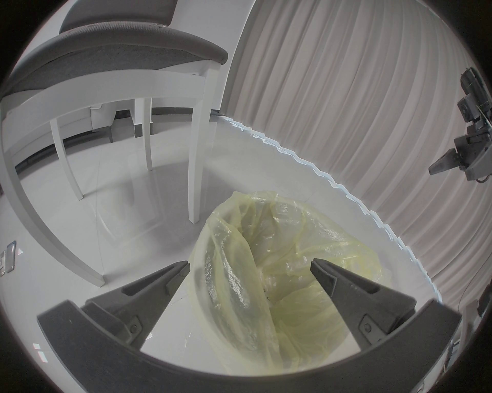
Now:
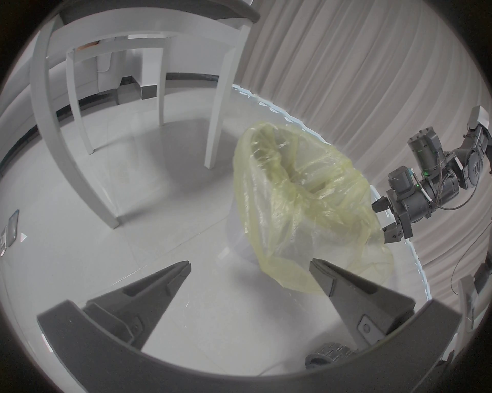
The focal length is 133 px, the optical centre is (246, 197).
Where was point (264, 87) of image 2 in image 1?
[256, 119]
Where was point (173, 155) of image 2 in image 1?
[159, 207]
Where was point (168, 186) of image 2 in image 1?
[153, 244]
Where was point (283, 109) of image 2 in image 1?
[275, 141]
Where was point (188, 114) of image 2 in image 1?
[179, 155]
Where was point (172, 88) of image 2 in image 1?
[168, 123]
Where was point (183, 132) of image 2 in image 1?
[171, 178]
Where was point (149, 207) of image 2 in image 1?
[134, 266]
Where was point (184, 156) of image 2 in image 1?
[170, 207]
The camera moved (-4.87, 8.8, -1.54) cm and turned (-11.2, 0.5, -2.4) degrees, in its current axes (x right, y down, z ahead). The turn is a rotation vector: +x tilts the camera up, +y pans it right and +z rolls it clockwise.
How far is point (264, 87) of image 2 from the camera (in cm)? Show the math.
Same point in image 1: (256, 119)
Lens distortion: too large to triangulate
Depth ≈ 124.0 cm
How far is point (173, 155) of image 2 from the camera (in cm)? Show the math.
Same point in image 1: (159, 207)
Lens distortion: too large to triangulate
Depth ≈ 42.5 cm
